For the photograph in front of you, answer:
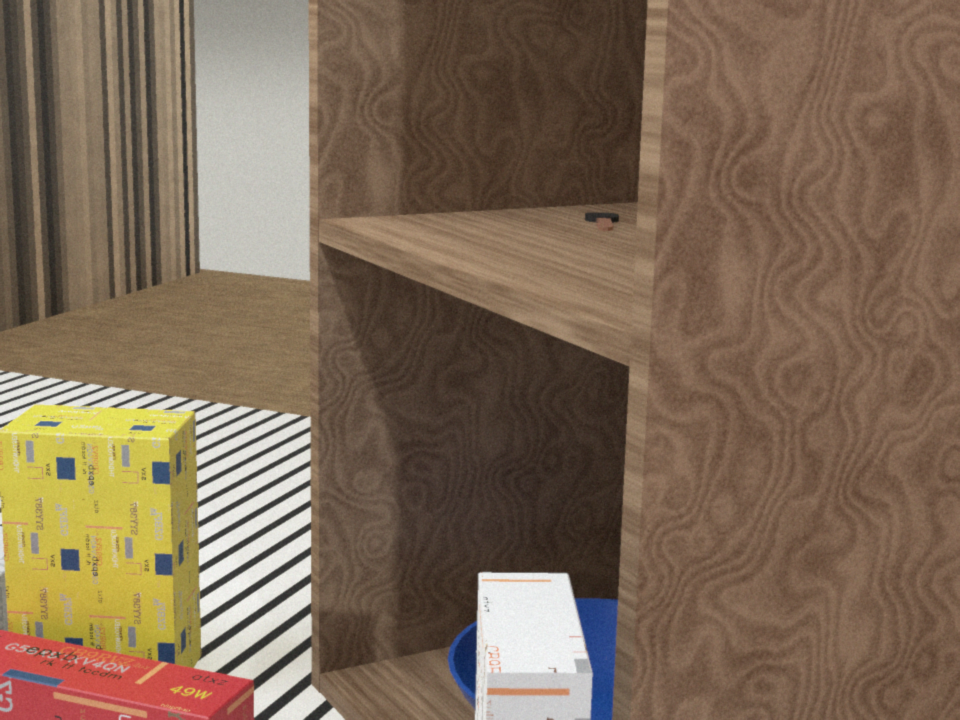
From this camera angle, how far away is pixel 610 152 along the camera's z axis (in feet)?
2.893

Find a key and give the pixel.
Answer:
[602, 220]

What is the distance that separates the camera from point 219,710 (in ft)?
2.498

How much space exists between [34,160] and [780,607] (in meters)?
4.512

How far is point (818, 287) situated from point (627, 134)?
33.9 centimetres

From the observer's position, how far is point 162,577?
2.754 ft

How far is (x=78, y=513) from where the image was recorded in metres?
0.834

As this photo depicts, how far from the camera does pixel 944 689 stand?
654 mm

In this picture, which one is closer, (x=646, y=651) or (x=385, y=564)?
(x=646, y=651)

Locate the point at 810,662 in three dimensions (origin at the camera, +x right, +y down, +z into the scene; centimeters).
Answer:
(13.7, 12.5, 61.0)

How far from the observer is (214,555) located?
3.531ft

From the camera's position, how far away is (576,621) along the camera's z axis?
1.772ft

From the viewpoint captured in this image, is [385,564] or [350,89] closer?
[350,89]

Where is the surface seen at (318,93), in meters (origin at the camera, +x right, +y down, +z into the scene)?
(-0.086, -0.142, 0.785)

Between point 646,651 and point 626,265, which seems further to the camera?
point 626,265

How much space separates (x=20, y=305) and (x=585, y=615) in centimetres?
421.1

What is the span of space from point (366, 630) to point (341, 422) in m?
0.132

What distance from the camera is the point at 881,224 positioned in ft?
1.883
